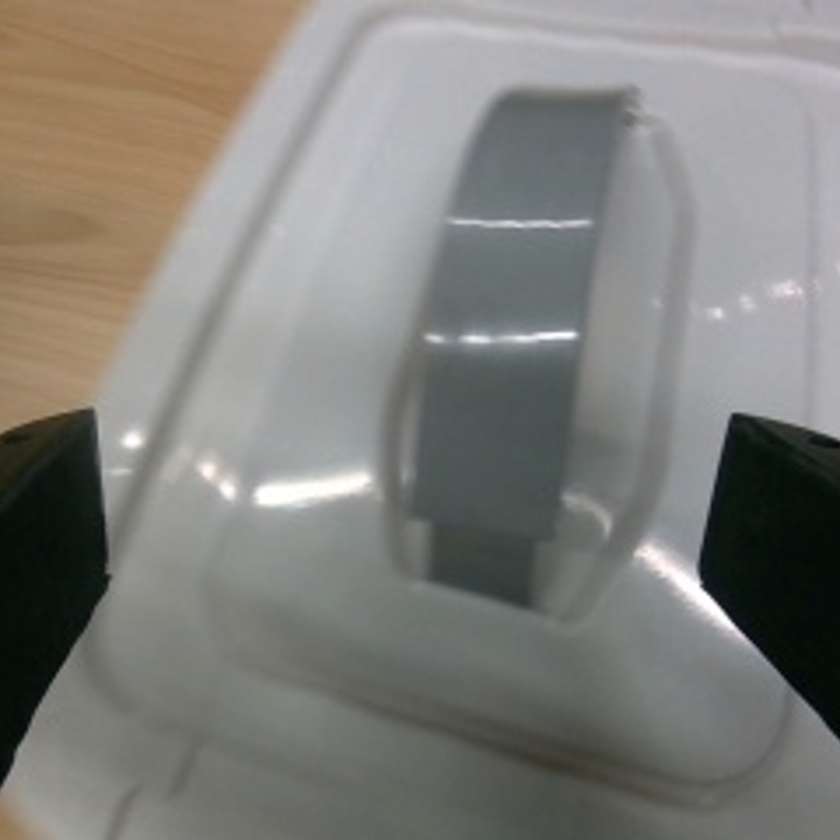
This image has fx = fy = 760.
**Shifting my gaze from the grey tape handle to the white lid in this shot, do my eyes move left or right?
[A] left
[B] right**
[A] left

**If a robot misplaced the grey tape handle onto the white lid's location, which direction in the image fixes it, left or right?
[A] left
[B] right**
[B] right

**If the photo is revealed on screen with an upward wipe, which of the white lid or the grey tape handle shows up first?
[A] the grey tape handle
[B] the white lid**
[B] the white lid

